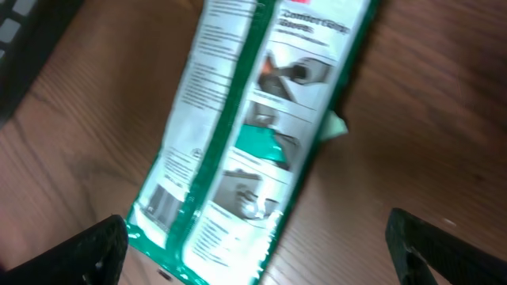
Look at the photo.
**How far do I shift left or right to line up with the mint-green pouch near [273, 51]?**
Best guess: 16 millimeters to the right.

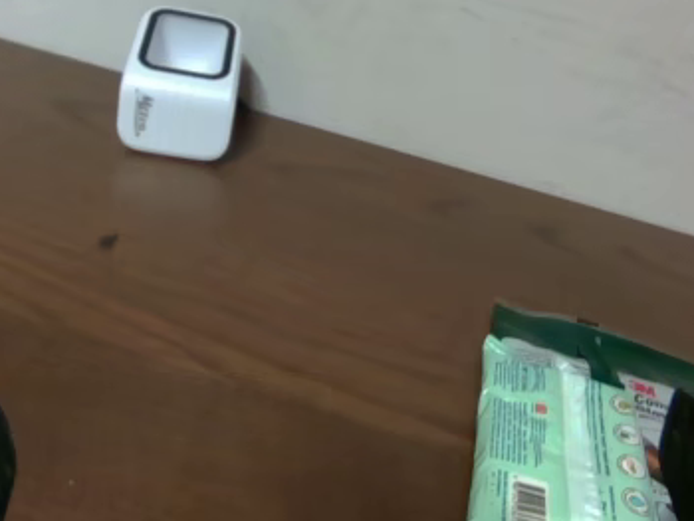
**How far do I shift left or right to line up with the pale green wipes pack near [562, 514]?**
Best guess: 97 millimeters to the right.

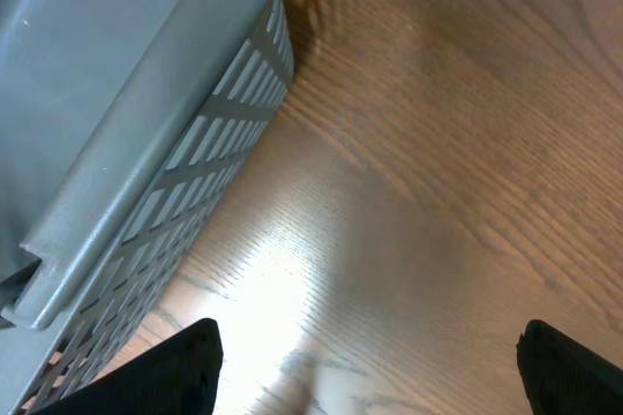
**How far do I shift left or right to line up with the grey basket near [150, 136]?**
Best guess: 64 millimeters to the left.

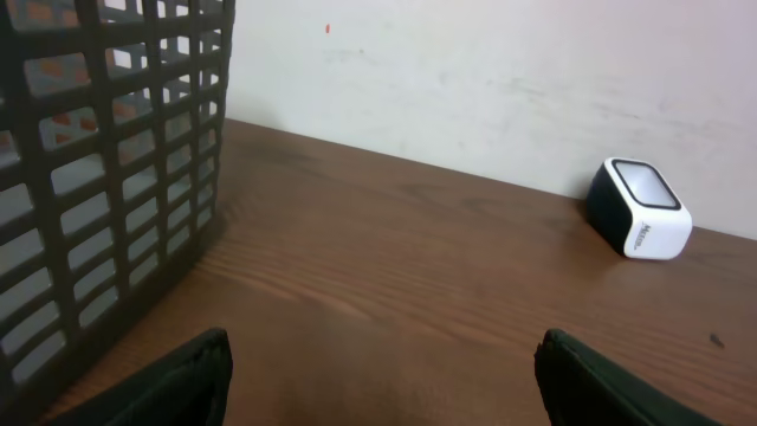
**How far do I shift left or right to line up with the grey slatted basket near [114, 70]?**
Best guess: 129 millimeters to the left.

